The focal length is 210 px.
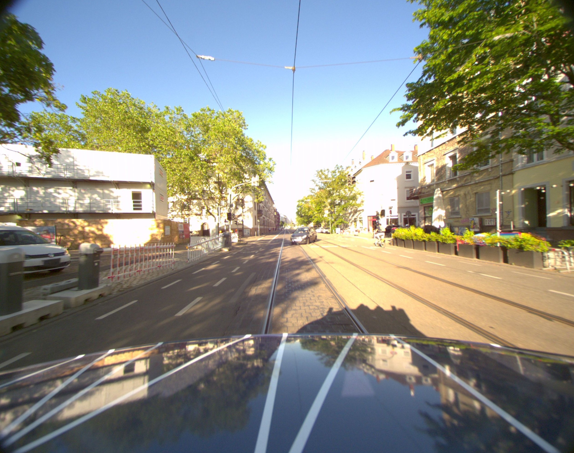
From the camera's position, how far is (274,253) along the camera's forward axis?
13.6 m

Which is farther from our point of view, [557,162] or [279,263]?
[557,162]

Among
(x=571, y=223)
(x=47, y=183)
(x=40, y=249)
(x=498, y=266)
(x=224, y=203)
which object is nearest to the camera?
(x=40, y=249)

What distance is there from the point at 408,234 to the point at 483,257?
5115 mm

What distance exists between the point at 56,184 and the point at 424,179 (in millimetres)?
34284

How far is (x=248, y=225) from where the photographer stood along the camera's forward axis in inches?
1624

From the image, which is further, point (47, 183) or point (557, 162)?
point (47, 183)

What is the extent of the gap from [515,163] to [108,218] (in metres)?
31.3

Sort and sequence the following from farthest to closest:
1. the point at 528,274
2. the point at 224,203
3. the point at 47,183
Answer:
1. the point at 224,203
2. the point at 47,183
3. the point at 528,274

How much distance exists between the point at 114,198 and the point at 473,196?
30339mm

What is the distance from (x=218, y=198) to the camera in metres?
36.6

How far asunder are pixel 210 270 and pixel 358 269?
6.09 meters

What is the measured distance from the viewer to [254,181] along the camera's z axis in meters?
20.2

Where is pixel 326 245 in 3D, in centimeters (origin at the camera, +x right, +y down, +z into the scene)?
(326, 163, 1726)

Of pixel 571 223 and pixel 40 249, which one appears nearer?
pixel 40 249

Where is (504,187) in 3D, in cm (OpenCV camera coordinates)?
(1442, -258, 1397)

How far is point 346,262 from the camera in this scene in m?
9.26

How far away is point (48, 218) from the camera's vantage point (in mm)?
17312

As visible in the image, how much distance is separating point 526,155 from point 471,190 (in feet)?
21.5

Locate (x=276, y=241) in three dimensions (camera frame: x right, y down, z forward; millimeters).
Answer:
(-1273, 1842, 24762)

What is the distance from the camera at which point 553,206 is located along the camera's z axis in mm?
11517

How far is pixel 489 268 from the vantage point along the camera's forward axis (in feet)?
24.8

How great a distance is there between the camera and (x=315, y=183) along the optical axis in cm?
4217
